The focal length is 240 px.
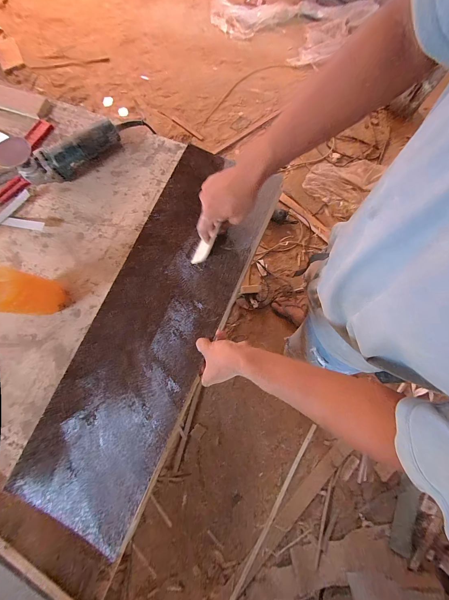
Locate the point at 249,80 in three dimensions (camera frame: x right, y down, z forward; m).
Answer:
(0.193, -1.590, 1.640)

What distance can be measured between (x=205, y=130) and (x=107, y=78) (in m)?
0.940

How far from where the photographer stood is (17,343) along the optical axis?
0.579m

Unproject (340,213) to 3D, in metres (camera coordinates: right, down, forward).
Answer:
(0.699, -0.515, 1.362)

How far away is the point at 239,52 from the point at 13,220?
217.3cm

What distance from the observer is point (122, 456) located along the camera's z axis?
46.9 cm

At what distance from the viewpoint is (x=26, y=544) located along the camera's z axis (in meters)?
0.510

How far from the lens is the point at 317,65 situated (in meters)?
1.633

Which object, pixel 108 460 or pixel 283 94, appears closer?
pixel 108 460

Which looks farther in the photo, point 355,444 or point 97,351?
point 97,351

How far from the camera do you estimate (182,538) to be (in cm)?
132.2

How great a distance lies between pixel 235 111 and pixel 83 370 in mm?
1810

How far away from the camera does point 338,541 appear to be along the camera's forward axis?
1.126m

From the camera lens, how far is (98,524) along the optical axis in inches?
17.66

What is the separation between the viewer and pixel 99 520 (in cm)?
44.9

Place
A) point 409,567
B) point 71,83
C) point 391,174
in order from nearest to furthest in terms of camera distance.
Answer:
1. point 391,174
2. point 409,567
3. point 71,83

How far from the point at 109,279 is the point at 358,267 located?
20.80 inches

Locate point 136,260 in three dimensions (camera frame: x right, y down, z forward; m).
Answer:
(-0.185, -0.087, 0.517)

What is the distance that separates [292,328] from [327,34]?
2290 mm

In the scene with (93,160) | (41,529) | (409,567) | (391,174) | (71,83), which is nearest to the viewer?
(391,174)

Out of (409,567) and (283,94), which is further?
(283,94)

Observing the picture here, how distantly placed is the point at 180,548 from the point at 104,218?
161.0 cm

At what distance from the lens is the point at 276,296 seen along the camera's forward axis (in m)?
1.333
